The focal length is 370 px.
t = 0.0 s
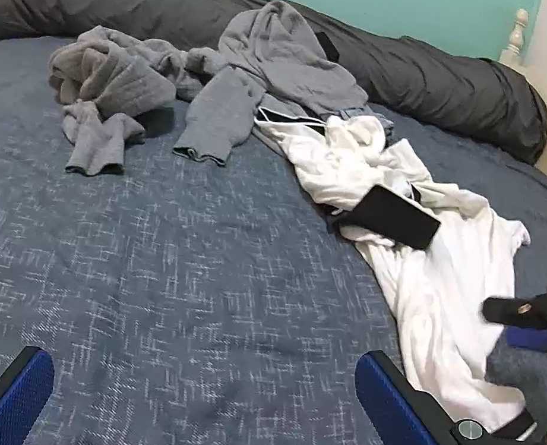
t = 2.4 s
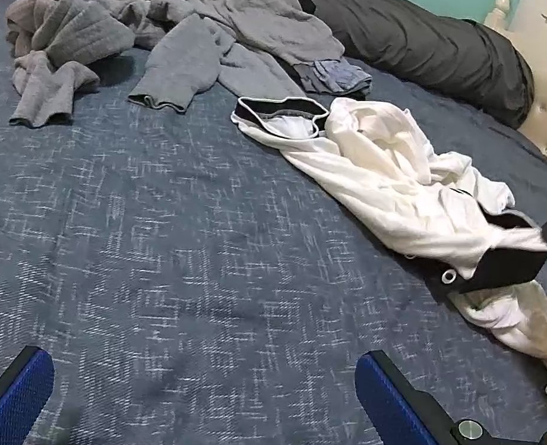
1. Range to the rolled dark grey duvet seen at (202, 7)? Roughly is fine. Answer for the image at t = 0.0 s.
785 millimetres.
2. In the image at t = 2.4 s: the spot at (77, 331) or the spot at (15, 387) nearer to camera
The spot at (15, 387).
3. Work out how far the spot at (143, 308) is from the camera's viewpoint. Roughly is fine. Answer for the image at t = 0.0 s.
213 millimetres.
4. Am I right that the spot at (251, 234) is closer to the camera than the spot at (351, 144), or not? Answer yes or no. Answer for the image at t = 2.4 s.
Yes.
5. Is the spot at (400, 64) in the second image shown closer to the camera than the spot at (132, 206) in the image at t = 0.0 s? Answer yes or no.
No.
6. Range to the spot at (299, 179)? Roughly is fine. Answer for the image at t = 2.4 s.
322 millimetres.
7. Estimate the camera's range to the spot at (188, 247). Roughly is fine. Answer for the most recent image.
220 millimetres.
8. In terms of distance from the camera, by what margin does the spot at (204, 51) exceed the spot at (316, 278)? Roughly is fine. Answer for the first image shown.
224 millimetres.
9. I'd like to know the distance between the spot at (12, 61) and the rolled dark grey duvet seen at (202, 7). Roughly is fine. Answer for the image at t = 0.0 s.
471 millimetres.
